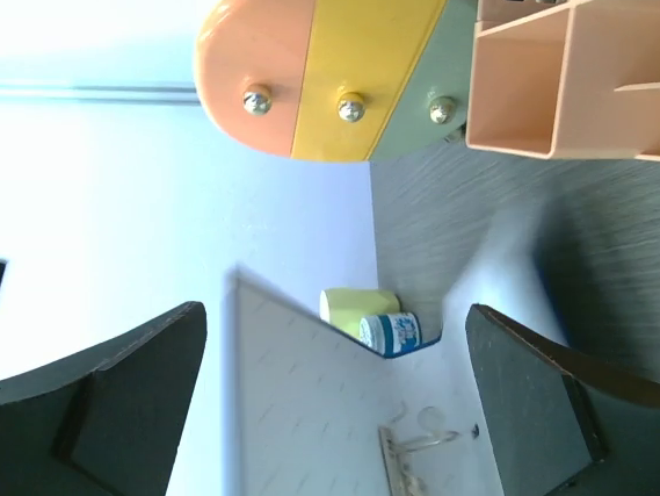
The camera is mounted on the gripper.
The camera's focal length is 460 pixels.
Could you tell me how far apart point (282, 78) and point (53, 259) really are (inches)?
=> 23.5 inches
So how far away from us is point (345, 173) in this picture (inches)?
=> 33.0 inches
Of point (53, 259) and point (527, 244), which one is farther from the camera?
=> point (53, 259)
Estimate the distance from the camera to point (144, 330). (Unit: inches)
=> 4.5 inches
Estimate the distance from the camera to point (125, 24). (Unit: inches)
=> 25.0 inches
